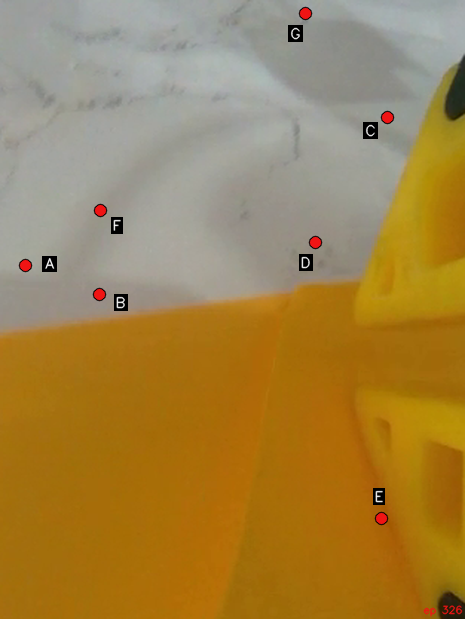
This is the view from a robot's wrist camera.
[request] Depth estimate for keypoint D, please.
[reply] Roughly 0.126 m from the viewpoint.
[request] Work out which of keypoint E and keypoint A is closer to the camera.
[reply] Keypoint E is the nearer one.
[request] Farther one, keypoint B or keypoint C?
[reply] Keypoint C, it's more distant.
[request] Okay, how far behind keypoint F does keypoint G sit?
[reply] Around 0.099 m deeper.
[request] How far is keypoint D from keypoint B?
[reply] Best guess: 0.049 m.
